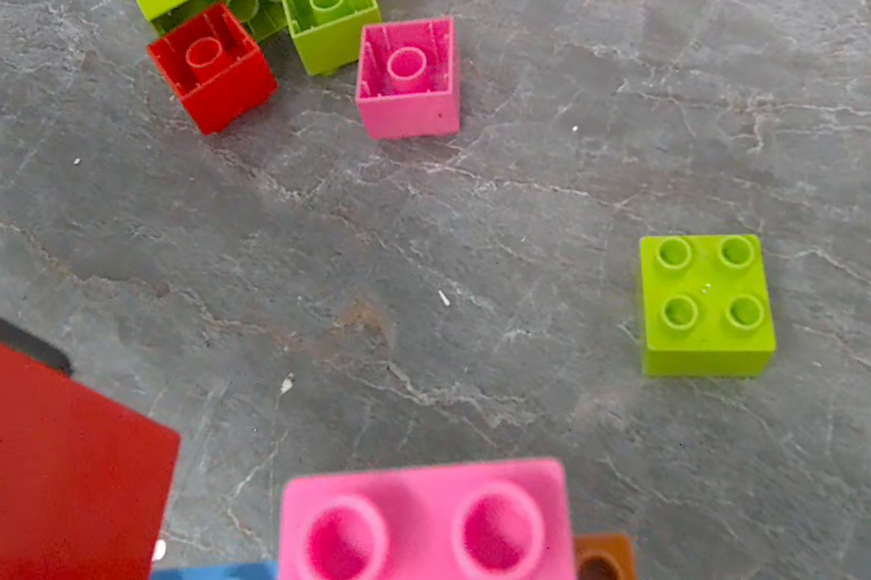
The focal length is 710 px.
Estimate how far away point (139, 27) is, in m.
0.295
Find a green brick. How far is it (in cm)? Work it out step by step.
Pixel: (698, 273)
Edges: (644, 305), (769, 305)
Size in pixels = 769 - 644 = 125 px
Physical size: about 3.1 cm
Distance = focal length * physical size / size in pixels = 710 * 3.1 / 125 = 17.6 cm
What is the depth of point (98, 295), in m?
0.237
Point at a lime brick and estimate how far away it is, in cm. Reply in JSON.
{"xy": [330, 2], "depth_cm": 26.4}
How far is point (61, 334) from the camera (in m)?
0.232
